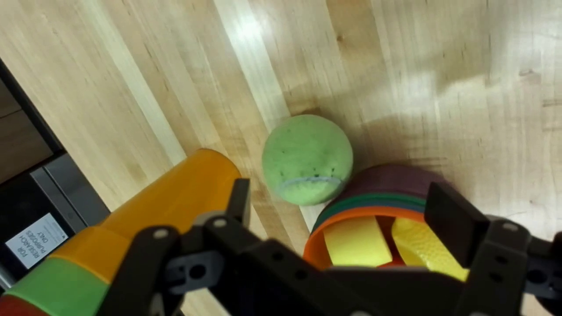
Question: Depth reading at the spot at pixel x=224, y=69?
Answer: ~25.6 cm

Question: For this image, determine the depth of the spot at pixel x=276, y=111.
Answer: ~25.8 cm

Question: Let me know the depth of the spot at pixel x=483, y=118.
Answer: ~19.9 cm

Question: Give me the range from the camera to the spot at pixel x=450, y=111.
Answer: ~20.5 cm

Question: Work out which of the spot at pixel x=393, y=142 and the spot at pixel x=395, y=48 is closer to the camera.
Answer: The spot at pixel x=395, y=48

